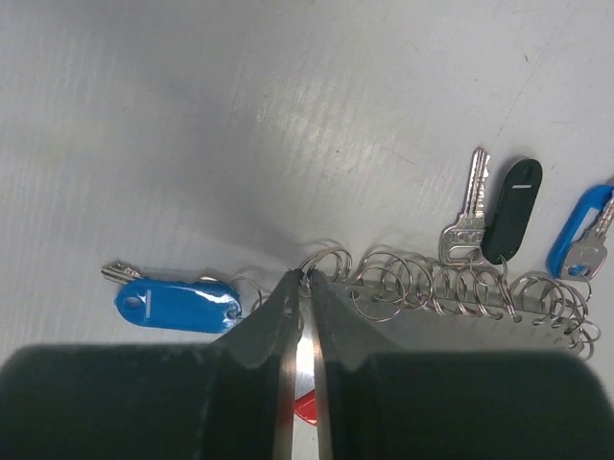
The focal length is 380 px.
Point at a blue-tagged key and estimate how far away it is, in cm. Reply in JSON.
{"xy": [205, 306], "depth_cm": 14.9}
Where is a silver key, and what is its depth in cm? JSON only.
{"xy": [463, 235], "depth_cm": 16.5}
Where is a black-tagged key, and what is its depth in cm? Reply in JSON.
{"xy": [504, 235], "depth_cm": 16.3}
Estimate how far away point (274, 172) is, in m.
0.139
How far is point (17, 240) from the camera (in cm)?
13.2
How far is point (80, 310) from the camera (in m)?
0.145
